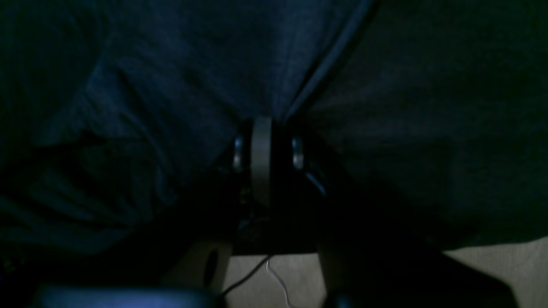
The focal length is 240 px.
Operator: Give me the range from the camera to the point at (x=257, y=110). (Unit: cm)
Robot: approx. 11.2 centimetres
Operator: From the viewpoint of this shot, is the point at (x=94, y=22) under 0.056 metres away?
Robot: no
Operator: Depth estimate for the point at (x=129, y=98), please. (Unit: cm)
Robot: approx. 11.8 centimetres
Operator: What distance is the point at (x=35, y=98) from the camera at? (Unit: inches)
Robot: approx. 5.6 inches
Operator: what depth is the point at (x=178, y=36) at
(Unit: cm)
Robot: approx. 11.0 centimetres
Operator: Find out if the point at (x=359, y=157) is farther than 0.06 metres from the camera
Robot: yes
